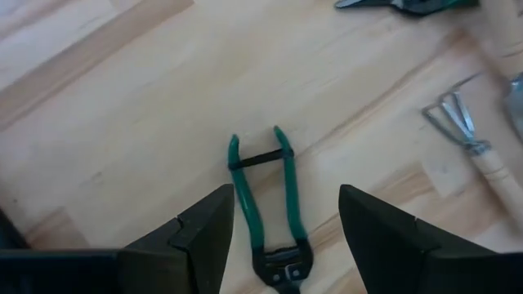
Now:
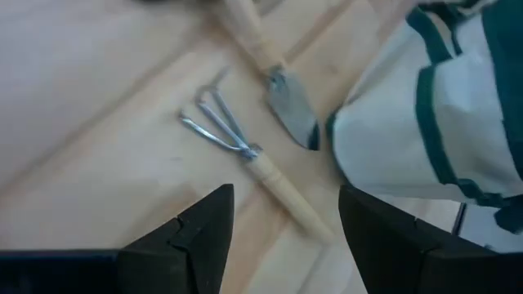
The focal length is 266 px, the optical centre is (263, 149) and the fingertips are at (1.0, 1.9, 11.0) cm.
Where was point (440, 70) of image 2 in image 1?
out of view
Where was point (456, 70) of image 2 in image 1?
out of view
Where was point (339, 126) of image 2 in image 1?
out of view
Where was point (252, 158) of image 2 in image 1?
[479, 152]
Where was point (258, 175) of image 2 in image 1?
[481, 169]
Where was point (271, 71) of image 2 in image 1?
[516, 77]
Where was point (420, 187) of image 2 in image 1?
out of view
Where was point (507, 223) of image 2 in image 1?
out of view
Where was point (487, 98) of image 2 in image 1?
out of view
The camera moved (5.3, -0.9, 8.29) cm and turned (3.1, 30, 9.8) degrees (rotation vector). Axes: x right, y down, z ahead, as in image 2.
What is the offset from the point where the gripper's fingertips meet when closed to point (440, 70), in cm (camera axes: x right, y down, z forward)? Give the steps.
Match in image 1: out of view, so can't triangulate
Depth by eye ≈ 15.5 cm
Right of the camera ≈ 10.5 cm
Down from the camera ≈ -4.7 cm
Offset = (right, down, depth) − fingertips = (10.5, -4.7, 15.5) − (1.0, 1.9, 11.0) = (9.5, -6.6, 4.5) cm
Between the fingers? no
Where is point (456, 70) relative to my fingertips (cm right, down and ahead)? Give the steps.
Match in image 1: out of view, so can't triangulate
Depth by eye ≈ 14.7 cm
Right of the camera = (x − centre x) × depth / focal length = (456 − 263) × 14.7 / 266 = 10.7 cm
Down from the camera = (y − centre y) × depth / focal length = (70 − 149) × 14.7 / 266 = -4.4 cm
Offset = (right, down, depth) − fingertips = (10.7, -4.4, 14.7) − (1.0, 1.9, 11.0) = (9.7, -6.3, 3.7) cm
Between the fingers? no
